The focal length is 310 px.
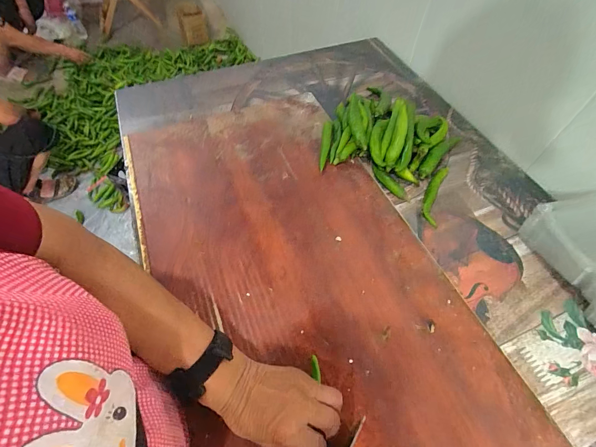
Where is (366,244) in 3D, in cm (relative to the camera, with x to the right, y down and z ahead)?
(10.6, 3.2, 48.8)

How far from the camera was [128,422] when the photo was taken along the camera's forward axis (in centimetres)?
19.5

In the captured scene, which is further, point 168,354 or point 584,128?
point 584,128

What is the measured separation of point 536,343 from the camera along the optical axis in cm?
42.0

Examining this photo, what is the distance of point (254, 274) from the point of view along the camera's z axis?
18.06 inches

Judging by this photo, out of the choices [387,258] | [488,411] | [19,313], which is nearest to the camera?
[19,313]

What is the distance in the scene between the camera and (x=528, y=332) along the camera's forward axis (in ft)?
1.407

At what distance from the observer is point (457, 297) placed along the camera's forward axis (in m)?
0.446

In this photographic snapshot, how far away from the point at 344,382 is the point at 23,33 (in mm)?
2662

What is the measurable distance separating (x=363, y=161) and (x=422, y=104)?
27.7 centimetres

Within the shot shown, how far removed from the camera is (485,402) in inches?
14.46

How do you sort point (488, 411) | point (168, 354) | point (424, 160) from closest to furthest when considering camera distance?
1. point (168, 354)
2. point (488, 411)
3. point (424, 160)

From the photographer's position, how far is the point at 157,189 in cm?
56.9

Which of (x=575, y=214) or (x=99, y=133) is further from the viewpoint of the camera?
(x=99, y=133)

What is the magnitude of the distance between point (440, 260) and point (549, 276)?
164mm

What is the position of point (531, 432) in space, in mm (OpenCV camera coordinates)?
(261, 233, 351)

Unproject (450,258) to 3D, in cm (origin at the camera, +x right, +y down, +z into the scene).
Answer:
(23.9, 5.5, 49.2)

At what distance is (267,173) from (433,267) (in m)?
0.325

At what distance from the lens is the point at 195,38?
6.843ft

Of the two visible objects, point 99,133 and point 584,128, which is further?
point 99,133

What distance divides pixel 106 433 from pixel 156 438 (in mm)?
87

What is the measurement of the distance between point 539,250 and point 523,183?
17.2 centimetres

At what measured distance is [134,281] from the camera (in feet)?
0.917
